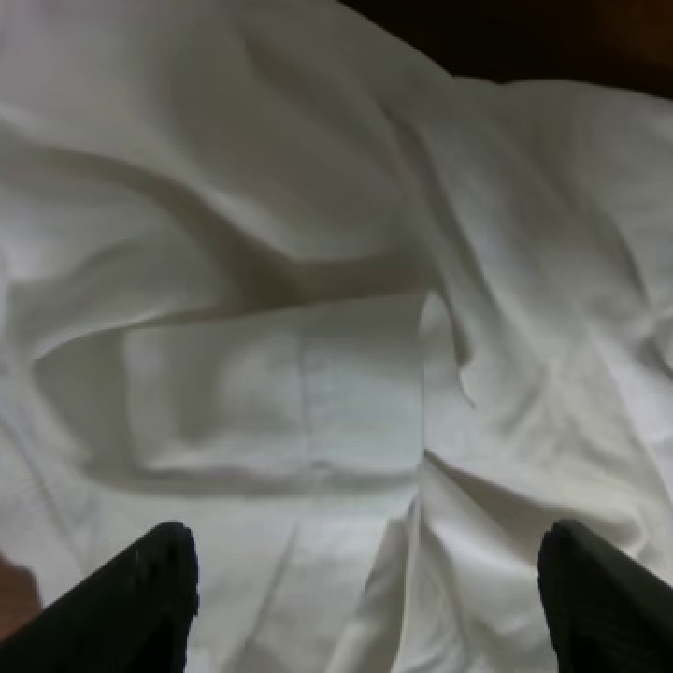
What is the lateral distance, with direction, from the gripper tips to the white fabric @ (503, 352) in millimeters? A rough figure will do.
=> Roughly 29 millimeters to the right for the white fabric.
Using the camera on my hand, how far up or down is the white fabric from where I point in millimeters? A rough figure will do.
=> Just 12 millimeters up.
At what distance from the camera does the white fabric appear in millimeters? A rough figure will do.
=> Close to 130 millimeters.
